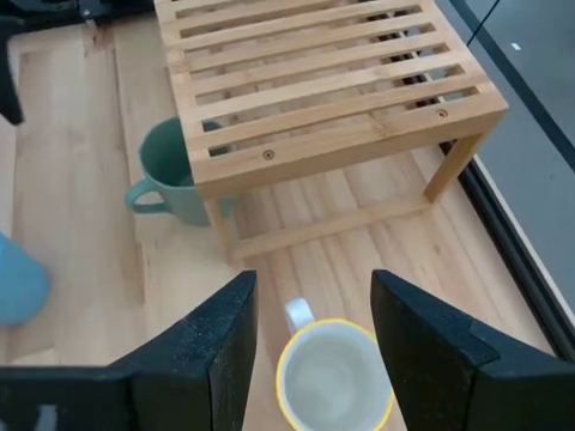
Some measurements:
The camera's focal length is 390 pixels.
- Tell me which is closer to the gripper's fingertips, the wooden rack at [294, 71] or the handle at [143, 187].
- the wooden rack
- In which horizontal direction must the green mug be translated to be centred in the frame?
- right
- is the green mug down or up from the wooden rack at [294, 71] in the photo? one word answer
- down
